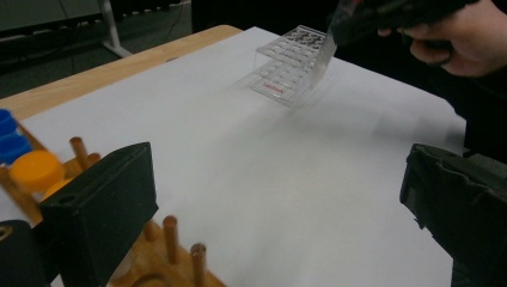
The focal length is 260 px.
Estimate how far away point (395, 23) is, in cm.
24.4
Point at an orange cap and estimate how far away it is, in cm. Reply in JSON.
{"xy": [36, 171], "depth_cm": 13.3}
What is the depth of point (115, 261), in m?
0.070
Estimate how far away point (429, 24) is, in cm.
24.5
